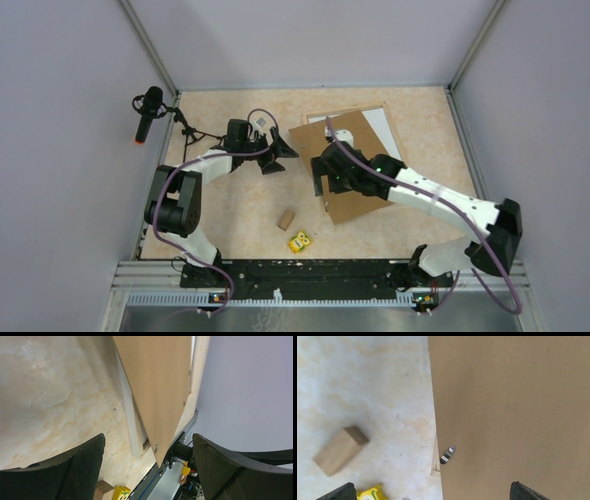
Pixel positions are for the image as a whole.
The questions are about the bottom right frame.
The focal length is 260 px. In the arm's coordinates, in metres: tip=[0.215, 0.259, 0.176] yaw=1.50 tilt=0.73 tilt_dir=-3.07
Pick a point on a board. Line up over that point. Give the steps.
Board: pixel (556, 396)
Spot straight below the gripper: (449, 454)
Gap right in the image ≈ 0.107 m
Gap up in the image ≈ 0.061 m
Image right, in the arm's axes = (cos(yaw), sin(yaw)) = (cos(1.50), sin(1.50)) = (0.071, 0.997)
Image up, in the arm's axes = (-sin(yaw), cos(yaw)) = (-0.997, 0.071)
Move = gap right * image right + gap up * image up = 0.107 * (0.071, 0.997) + 0.061 * (-0.997, 0.071) = (-0.053, 0.111) m
Target = tip + move = (0.215, 0.259) + (-0.053, 0.111) = (0.162, 0.370) m
Distance to move = sqrt((-0.053)^2 + 0.111^2) = 0.123 m
Already lined up (within 0.02 m)? 0.123 >= 0.02, so no
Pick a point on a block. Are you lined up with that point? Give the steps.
Block: pixel (340, 450)
Spot straight below the gripper: (449, 454)
Gap right in the image ≈ -0.131 m
Gap up in the image ≈ -0.001 m
Image right, in the arm's axes = (cos(yaw), sin(yaw)) = (cos(1.50), sin(1.50)) = (0.071, 0.997)
Image up, in the arm's axes = (-sin(yaw), cos(yaw)) = (-0.997, 0.071)
Move = gap right * image right + gap up * image up = -0.131 * (0.071, 0.997) + (-0.001) * (-0.997, 0.071) = (-0.008, -0.131) m
Target = tip + move = (0.215, 0.259) + (-0.008, -0.131) = (0.207, 0.128) m
Distance to move = sqrt((-0.008)^2 + (-0.131)^2) = 0.131 m
Lined up (within 0.02 m)? 0.131 >= 0.02, so no
